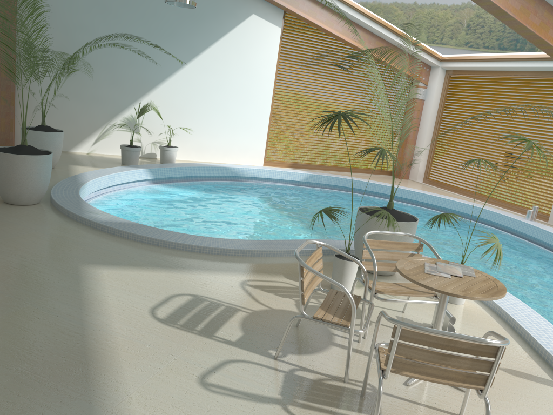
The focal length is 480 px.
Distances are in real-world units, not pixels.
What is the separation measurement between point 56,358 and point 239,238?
3.90 meters

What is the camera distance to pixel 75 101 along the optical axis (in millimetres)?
9770

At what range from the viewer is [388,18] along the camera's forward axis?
17.5 m

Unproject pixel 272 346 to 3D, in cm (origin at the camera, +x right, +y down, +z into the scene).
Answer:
(-3, 98, 337)

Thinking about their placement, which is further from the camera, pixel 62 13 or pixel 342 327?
pixel 62 13

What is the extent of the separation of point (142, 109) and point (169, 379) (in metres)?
7.73

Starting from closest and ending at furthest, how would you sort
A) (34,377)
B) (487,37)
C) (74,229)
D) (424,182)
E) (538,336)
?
(34,377) → (538,336) → (74,229) → (424,182) → (487,37)

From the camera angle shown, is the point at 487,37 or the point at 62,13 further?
the point at 487,37

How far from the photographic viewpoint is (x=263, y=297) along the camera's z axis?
418 cm

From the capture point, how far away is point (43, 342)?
3028 millimetres

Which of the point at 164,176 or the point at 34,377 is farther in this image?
the point at 164,176

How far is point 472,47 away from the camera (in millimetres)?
16827

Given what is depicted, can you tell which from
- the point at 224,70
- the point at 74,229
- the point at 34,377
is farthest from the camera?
the point at 224,70

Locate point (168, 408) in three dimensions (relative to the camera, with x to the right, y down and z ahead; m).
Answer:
(-0.58, 1.08, 2.58)

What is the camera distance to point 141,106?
10.3 meters

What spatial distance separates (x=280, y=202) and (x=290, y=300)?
206 inches

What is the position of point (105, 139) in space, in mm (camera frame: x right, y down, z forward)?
(-3636, -1453, 10187)

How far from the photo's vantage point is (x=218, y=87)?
10879 mm

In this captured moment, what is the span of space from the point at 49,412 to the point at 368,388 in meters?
1.84

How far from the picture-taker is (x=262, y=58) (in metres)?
11.1

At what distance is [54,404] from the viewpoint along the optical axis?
2485mm

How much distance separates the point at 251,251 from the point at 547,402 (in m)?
2.98

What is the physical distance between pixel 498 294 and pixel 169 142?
842cm
